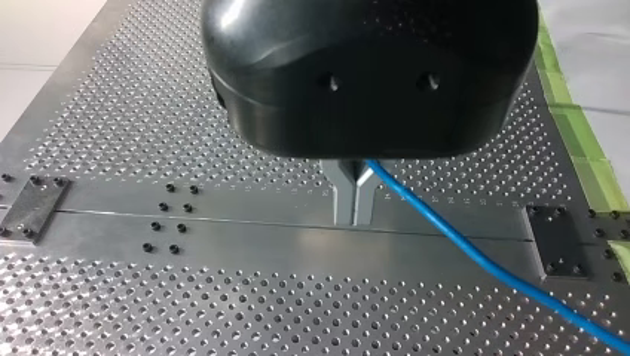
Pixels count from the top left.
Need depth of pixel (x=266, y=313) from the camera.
In this image, the depth of pixel (x=266, y=313) is roughly 0.468 metres.
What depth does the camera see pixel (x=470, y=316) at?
In camera coordinates, pixel (x=470, y=316) has a depth of 0.477 metres.
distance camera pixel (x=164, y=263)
The camera's distance to pixel (x=164, y=263) comes out to 0.504 metres.
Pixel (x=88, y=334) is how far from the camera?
Looking through the camera, pixel (x=88, y=334) is about 0.450 metres away.
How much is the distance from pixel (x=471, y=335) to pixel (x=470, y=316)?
The distance separating pixel (x=471, y=335) and pixel (x=470, y=316) is roughly 0.026 metres.
